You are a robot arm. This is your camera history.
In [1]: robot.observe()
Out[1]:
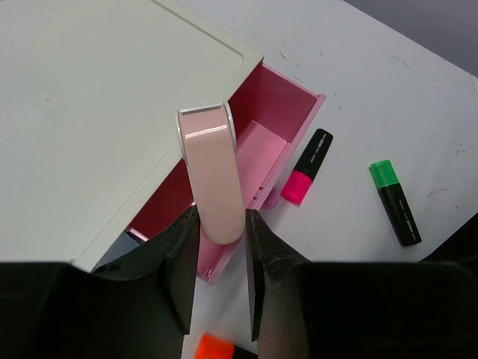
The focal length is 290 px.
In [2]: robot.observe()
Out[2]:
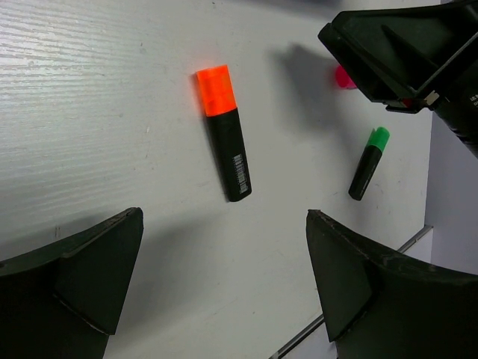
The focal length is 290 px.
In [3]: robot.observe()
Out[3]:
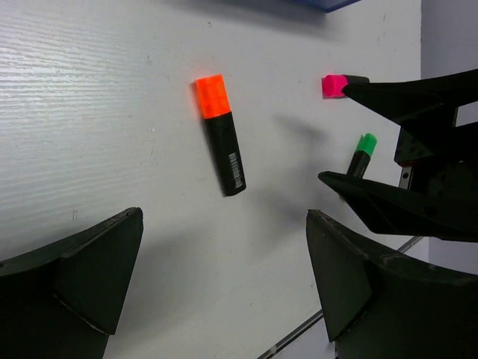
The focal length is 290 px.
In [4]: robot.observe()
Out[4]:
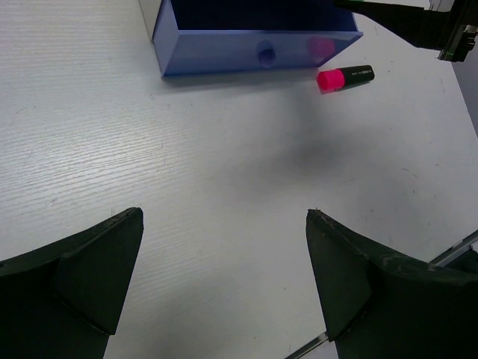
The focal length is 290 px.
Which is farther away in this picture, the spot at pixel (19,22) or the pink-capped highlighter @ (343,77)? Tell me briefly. the pink-capped highlighter @ (343,77)
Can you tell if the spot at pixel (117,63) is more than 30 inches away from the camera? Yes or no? no
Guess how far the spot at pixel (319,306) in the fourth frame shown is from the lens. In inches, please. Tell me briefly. 13.5 inches, roughly.
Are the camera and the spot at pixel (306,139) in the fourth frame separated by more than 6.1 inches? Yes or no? yes
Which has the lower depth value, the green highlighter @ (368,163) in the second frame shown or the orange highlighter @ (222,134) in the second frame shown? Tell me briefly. Should be the orange highlighter.
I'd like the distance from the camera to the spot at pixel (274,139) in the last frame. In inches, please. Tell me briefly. Approximately 13.9 inches.
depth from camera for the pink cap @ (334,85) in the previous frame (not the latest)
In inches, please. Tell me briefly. About 13.9 inches.
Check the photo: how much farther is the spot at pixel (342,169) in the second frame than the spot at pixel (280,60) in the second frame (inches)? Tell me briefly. Approximately 3.8 inches.
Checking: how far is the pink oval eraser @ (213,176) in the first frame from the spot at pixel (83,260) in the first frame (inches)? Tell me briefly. approx 3.3 inches
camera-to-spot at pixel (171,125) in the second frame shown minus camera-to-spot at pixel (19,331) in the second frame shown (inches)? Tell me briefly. The gap is 5.5 inches.
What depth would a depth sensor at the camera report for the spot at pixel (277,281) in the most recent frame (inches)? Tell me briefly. Its depth is about 12.8 inches.
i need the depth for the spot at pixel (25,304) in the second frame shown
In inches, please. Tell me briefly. Around 2.6 inches.
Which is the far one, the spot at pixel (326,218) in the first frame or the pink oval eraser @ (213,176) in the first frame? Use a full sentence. My answer is the spot at pixel (326,218) in the first frame.
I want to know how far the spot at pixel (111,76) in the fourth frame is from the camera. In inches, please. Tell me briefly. Estimated at 11.3 inches.
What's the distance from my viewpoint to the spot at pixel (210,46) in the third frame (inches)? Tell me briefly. Somewhere near 9.9 inches.
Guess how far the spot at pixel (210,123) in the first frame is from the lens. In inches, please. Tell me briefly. Roughly 5.1 inches from the viewpoint.
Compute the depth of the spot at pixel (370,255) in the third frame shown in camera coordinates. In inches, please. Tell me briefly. 3.4 inches or so.
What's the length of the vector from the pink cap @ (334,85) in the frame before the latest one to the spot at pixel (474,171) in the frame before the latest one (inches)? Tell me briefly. ~7.4 inches
